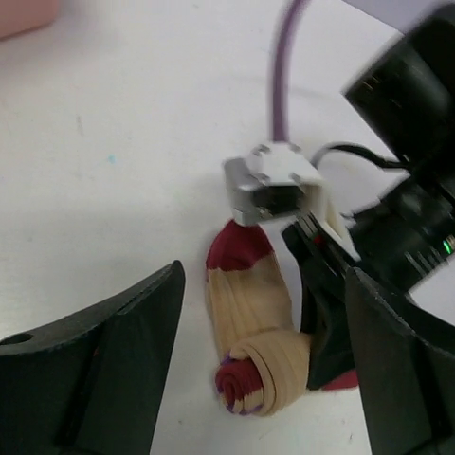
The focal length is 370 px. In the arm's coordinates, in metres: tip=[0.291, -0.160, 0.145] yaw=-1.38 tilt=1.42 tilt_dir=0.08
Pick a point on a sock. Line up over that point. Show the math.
Sock: pixel (264, 354)
Where the gripper would land: (154, 334)
Gap right in the picture ≈ 0.061 m
Gap up in the picture ≈ -0.013 m
Picture right, in the arm's axes = (cos(yaw), sin(yaw)) = (cos(-1.38), sin(-1.38)) = (0.190, -0.982)
Picture up, in the arm's axes = (-sin(yaw), cos(yaw)) = (0.982, 0.190)
Move = gap right × picture right + gap up × picture up = 0.061 × (0.190, -0.982) + (-0.013) × (0.982, 0.190) = (-0.001, -0.062) m
New position = tip + move = (0.291, -0.160) + (-0.001, -0.062) = (0.290, -0.222) m
Distance to move = √((-0.001)² + (-0.062)²) = 0.062 m
Lined up to begin with (within 0.02 m)? 0.062 ≥ 0.02, so no
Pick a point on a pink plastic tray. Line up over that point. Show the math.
Pink plastic tray: pixel (1, 18)
Where the gripper would land: (154, 334)
Gap right in the picture ≈ -0.141 m
Gap up in the picture ≈ 0.174 m
Picture right, in the arm's axes = (cos(yaw), sin(yaw)) = (cos(-1.38), sin(-1.38)) = (0.190, -0.982)
Picture up, in the arm's axes = (-sin(yaw), cos(yaw)) = (0.982, 0.190)
Move = gap right × picture right + gap up × picture up = -0.141 × (0.190, -0.982) + 0.174 × (0.982, 0.190) = (0.144, 0.172) m
New position = tip + move = (0.291, -0.160) + (0.144, 0.172) = (0.435, 0.012) m
Distance to move = √(0.144² + 0.172²) = 0.224 m
Lined up to begin with (within 0.02 m)? 0.224 ≥ 0.02, so no
